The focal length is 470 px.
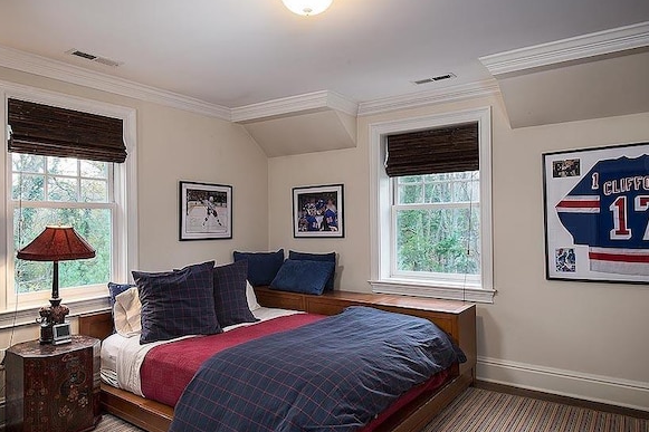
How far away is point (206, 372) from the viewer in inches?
105

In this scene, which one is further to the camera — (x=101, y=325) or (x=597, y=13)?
(x=101, y=325)

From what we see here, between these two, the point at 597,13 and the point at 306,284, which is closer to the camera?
the point at 597,13

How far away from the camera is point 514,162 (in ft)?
12.5

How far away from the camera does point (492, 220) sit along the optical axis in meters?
3.92

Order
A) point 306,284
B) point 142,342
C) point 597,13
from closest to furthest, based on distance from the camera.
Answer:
point 597,13 < point 142,342 < point 306,284

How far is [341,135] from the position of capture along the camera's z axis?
4555 millimetres

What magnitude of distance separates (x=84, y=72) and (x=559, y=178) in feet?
12.0

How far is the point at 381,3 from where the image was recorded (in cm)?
249

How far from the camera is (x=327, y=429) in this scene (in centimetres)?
212

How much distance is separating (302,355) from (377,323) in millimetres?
901

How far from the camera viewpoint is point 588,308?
3.52 m

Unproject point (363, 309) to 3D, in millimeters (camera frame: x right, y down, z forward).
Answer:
(311, 748, 3760)

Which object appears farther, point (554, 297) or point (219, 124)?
point (219, 124)

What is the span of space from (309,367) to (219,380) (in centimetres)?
52

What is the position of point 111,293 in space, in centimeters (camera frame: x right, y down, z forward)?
(-162, 59, 357)

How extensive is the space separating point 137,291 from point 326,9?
2401 mm

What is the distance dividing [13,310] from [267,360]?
183cm

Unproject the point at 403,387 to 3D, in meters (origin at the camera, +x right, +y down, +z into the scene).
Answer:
(0.45, 0.97, 2.65)

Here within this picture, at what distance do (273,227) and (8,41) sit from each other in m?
2.92

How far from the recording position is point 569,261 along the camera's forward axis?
3.59 meters

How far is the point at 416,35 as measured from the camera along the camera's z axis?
291cm

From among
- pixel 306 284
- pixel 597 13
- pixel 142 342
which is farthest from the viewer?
pixel 306 284
